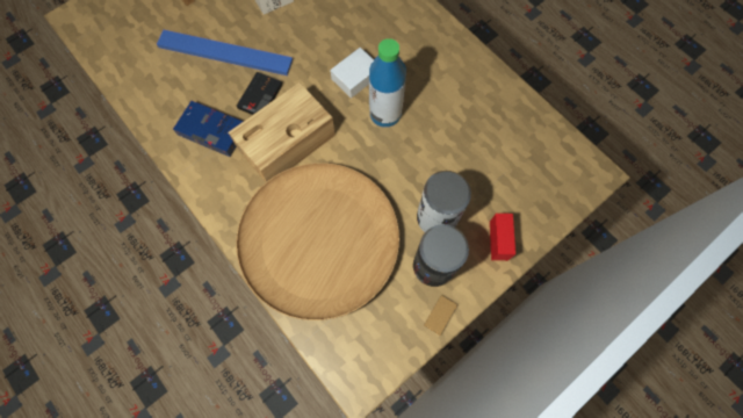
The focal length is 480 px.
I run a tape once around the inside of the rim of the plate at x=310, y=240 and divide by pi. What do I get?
Roughly 0.248 m
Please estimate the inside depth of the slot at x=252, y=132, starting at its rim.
Roughly 0.016 m
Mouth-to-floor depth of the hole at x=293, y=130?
Roughly 0.020 m
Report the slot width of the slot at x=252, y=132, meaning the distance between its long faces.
Roughly 0.015 m
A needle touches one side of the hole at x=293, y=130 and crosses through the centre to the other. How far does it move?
Roughly 0.024 m
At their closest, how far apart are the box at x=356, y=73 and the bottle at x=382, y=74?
Roughly 0.035 m
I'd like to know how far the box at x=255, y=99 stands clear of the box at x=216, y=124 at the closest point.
Roughly 0.026 m
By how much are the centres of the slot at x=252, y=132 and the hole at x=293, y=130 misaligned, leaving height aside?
Roughly 0.064 m
